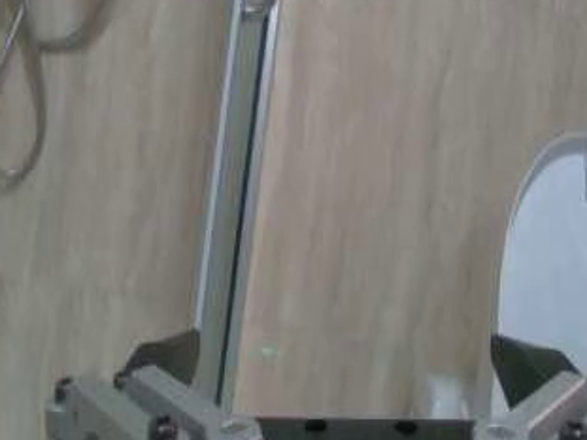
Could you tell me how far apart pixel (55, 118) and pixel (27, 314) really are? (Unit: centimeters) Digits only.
29.1
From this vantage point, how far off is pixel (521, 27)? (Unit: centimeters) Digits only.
129.7
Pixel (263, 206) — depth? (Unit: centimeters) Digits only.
126.4
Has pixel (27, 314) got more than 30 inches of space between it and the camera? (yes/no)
Yes.
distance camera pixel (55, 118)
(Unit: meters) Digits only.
1.212
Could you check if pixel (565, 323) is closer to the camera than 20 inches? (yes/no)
No.
